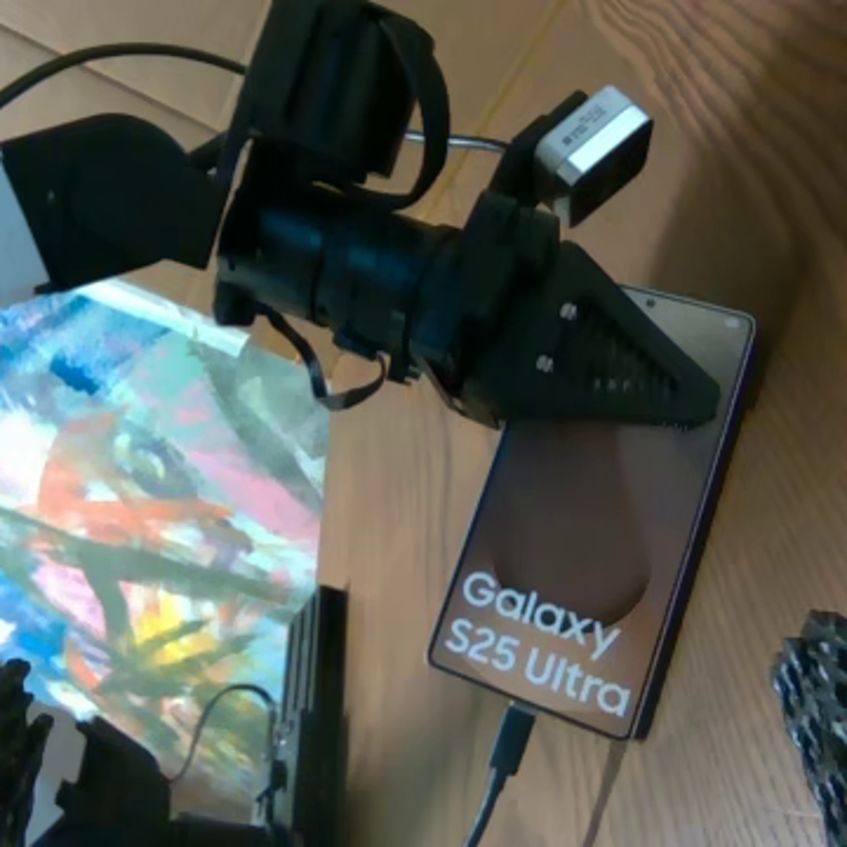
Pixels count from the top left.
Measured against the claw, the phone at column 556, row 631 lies right.
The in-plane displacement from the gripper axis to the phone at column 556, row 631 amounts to 6.3 cm right and 11.1 cm down.
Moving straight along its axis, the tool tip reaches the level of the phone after 14.6 cm.
